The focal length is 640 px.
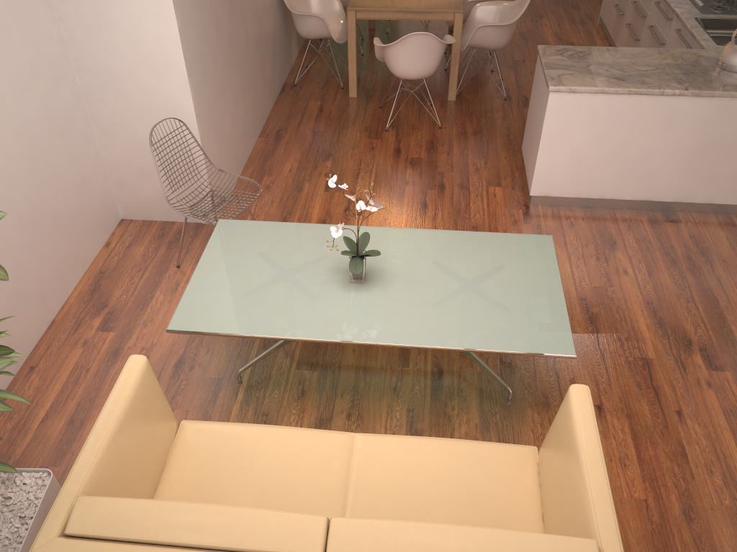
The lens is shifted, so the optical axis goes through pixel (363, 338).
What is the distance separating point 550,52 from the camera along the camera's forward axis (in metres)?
4.52

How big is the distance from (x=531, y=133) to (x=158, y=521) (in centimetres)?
398

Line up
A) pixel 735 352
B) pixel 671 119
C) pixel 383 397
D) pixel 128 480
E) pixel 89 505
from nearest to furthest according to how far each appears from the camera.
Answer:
pixel 89 505 → pixel 128 480 → pixel 383 397 → pixel 735 352 → pixel 671 119

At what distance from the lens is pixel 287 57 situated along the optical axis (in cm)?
651

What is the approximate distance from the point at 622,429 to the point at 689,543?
0.63 m

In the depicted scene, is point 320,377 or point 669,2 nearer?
point 320,377

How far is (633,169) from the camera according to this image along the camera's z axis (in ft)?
14.6

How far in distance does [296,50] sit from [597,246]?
14.1ft

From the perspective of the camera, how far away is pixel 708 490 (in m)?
2.94

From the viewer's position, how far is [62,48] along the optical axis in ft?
12.4

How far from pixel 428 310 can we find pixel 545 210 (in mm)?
2111

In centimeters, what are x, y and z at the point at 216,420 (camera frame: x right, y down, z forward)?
(-76, 43, 327)

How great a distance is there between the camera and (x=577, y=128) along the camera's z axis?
168 inches

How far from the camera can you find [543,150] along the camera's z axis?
14.5ft

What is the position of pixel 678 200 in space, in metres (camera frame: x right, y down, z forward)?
(2.26, -0.99, 4.56)

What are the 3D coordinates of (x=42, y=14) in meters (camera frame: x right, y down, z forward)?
(-1.80, -1.82, 3.56)

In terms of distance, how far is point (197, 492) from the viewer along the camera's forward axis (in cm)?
248

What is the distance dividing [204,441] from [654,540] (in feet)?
6.51

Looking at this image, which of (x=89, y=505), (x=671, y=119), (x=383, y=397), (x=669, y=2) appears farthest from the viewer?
(x=669, y=2)

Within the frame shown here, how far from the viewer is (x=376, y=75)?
6.56m

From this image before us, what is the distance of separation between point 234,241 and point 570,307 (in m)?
2.04

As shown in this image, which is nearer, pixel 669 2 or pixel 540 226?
pixel 540 226
